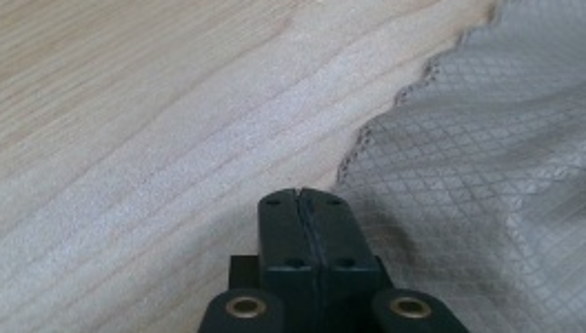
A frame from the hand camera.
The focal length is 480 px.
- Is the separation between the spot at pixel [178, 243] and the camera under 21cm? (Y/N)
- Y
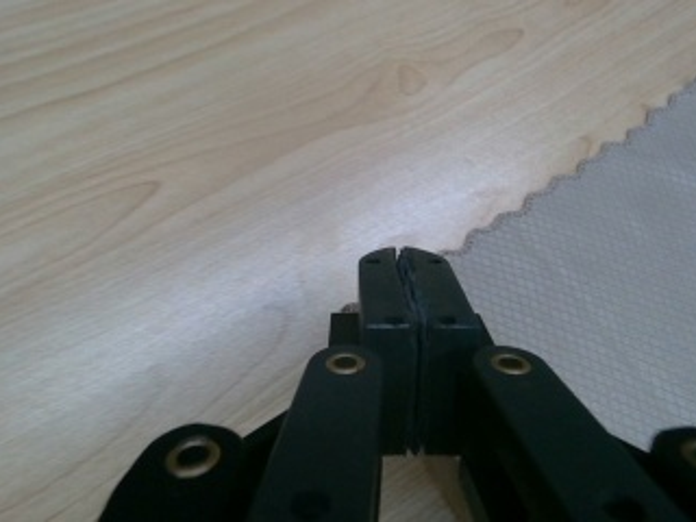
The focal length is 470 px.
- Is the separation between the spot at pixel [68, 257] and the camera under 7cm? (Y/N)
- N
